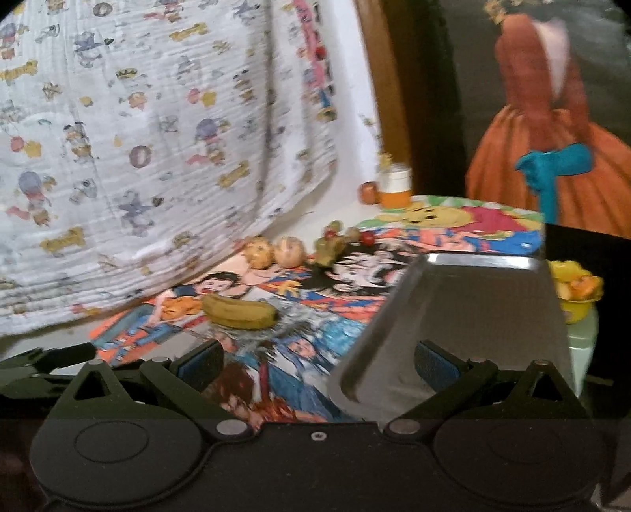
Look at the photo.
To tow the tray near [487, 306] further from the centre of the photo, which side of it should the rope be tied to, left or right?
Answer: right
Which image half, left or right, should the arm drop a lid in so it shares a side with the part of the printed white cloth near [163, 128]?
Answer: left
